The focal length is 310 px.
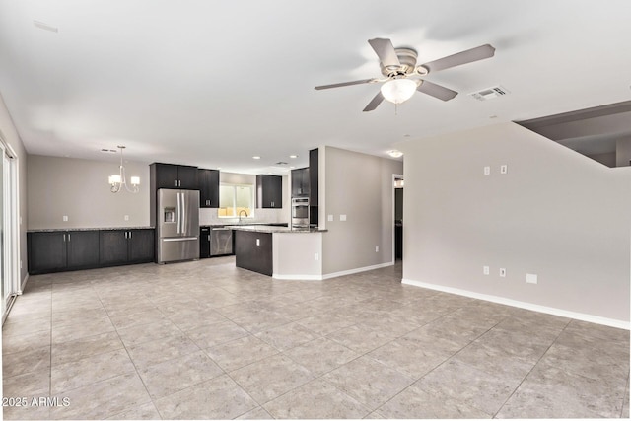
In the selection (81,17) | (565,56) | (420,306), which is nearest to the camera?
(81,17)

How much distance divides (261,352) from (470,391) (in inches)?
64.9

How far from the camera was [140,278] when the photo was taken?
571 centimetres

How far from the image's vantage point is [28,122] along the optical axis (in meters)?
4.10

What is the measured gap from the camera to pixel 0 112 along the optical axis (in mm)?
3219

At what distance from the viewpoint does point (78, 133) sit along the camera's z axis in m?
4.67

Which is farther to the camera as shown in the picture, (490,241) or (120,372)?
(490,241)

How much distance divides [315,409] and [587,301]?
3.53 m

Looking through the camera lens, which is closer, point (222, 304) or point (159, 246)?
point (222, 304)

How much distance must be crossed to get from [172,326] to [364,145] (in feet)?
13.4

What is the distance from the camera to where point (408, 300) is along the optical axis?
14.1 ft

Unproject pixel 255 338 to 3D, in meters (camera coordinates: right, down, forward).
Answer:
(-0.58, 1.25, 3.01)

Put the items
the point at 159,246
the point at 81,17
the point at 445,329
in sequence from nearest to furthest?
1. the point at 81,17
2. the point at 445,329
3. the point at 159,246

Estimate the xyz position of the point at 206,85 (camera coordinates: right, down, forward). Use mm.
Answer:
(-1020, -1172, 2898)

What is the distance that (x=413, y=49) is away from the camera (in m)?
2.25

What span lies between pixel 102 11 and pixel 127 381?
2.46 meters

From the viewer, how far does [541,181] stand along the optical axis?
386 cm

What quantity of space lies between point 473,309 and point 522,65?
9.27 ft

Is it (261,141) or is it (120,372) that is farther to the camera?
(261,141)

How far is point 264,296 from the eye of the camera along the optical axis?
4.52 metres

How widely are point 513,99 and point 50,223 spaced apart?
27.8ft

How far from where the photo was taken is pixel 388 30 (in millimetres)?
2029

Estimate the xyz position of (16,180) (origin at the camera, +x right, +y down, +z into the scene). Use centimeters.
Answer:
(-441, -44, 456)
